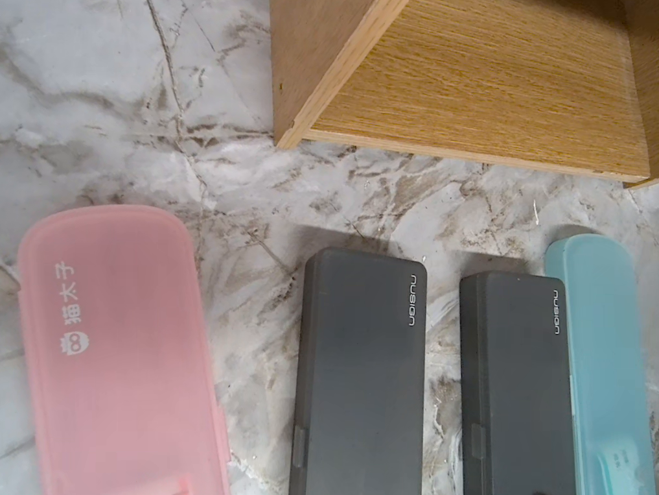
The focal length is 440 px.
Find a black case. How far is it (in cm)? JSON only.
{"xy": [356, 458], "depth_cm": 22.2}
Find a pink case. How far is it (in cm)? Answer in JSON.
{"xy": [131, 440], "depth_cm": 19.2}
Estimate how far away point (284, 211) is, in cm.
25.2
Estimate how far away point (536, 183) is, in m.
0.332
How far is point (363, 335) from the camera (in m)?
0.232
